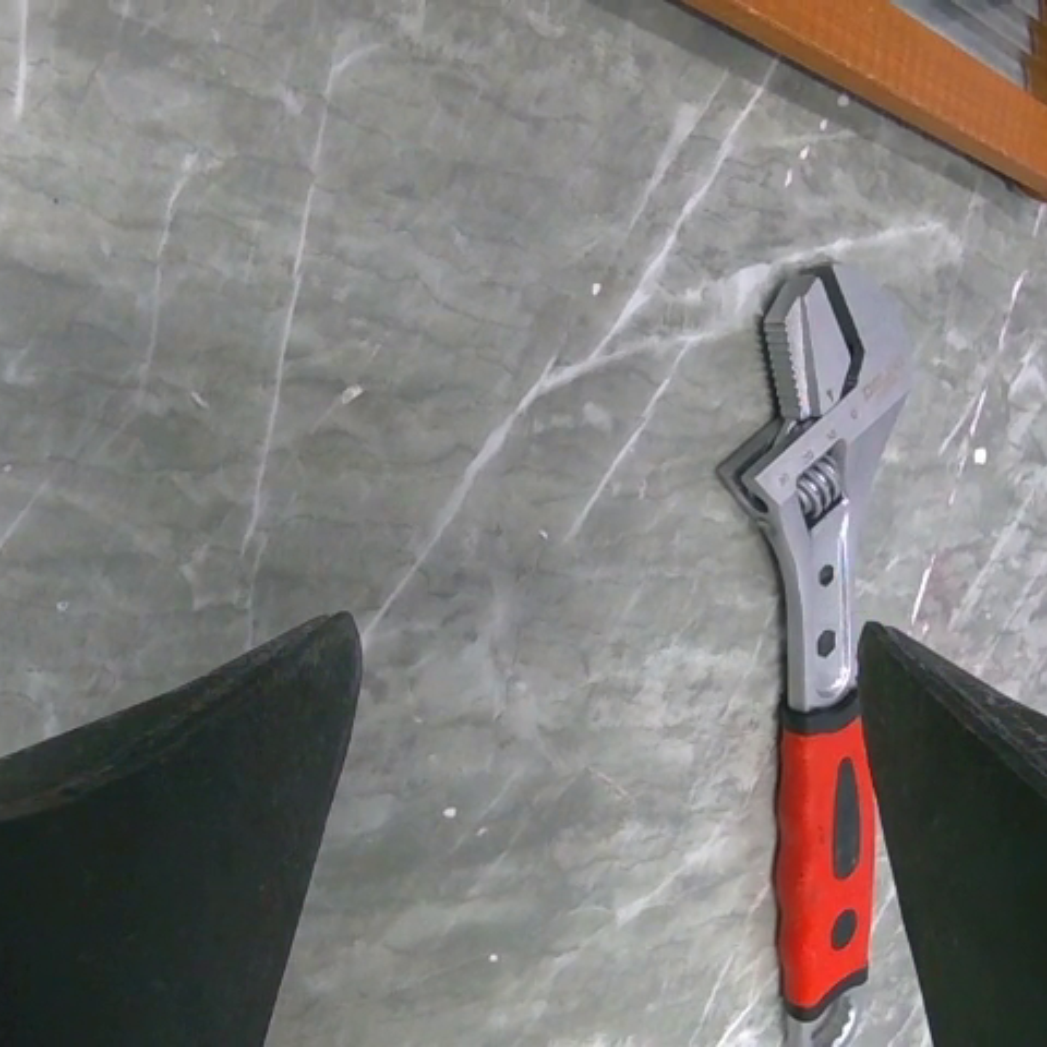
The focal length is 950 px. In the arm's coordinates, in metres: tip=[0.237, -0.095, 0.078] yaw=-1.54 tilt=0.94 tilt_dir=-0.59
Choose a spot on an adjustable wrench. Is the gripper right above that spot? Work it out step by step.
Adjustable wrench: pixel (834, 339)
Spot straight below the gripper: (414, 565)
Gap right in the picture ≈ 0.111 m
Gap up in the picture ≈ 0.050 m
Picture right, in the arm's axes = (cos(yaw), sin(yaw)) = (cos(-1.54), sin(-1.54)) = (0.031, -1.000)
Picture up, in the arm's axes = (-sin(yaw), cos(yaw)) = (1.000, 0.031)
Move = gap right × picture right + gap up × picture up = 0.111 × (0.031, -1.000) + 0.050 × (1.000, 0.031) = (0.053, -0.109) m
Goal = tip + move = (0.237, -0.095) + (0.053, -0.109) = (0.290, -0.204) m
Distance to move = √(0.053² + (-0.109)²) = 0.121 m
Lined up (within 0.02 m)? 0.121 ≥ 0.02, so no
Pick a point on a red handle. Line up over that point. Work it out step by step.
Red handle: pixel (827, 805)
Spot straight below the gripper: (414, 565)
Gap right in the picture ≈ 0.121 m
Gap up in the picture ≈ -0.086 m
Picture right, in the arm's axes = (cos(yaw), sin(yaw)) = (cos(-1.54), sin(-1.54)) = (0.031, -1.000)
Picture up, in the arm's axes = (-sin(yaw), cos(yaw)) = (1.000, 0.031)
Move = gap right × picture right + gap up × picture up = 0.121 × (0.031, -1.000) + (-0.086) × (1.000, 0.031) = (-0.082, -0.124) m
Goal = tip + move = (0.237, -0.095) + (-0.082, -0.124) = (0.155, -0.219) m
Distance to move = √((-0.082)² + (-0.124)²) = 0.149 m
Lined up before the move (within 0.02 m)? 0.149 ≥ 0.02, so no
